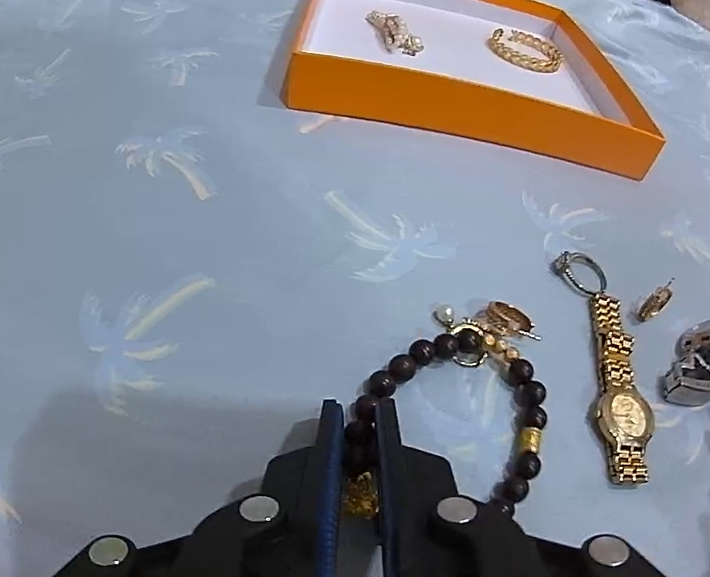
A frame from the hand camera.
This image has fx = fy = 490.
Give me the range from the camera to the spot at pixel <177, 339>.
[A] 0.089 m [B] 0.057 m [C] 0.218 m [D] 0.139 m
[D]
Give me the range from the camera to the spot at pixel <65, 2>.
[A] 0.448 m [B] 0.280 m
[B]
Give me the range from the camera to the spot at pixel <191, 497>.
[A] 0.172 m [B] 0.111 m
[B]
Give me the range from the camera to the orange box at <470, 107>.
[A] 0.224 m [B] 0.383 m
[A]
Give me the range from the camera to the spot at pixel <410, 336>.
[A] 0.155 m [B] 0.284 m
[A]
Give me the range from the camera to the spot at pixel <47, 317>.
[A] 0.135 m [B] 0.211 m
[A]
